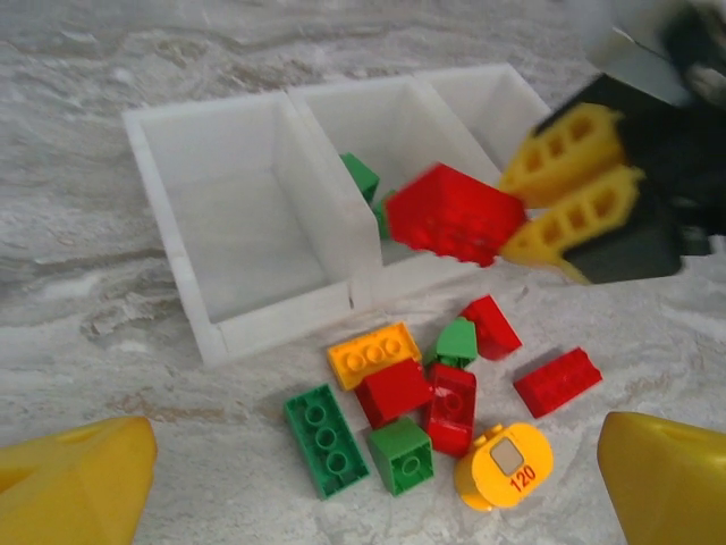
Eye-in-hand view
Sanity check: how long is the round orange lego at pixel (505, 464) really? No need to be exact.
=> 7 cm
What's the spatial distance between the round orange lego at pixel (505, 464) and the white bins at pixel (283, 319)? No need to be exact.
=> 17 cm
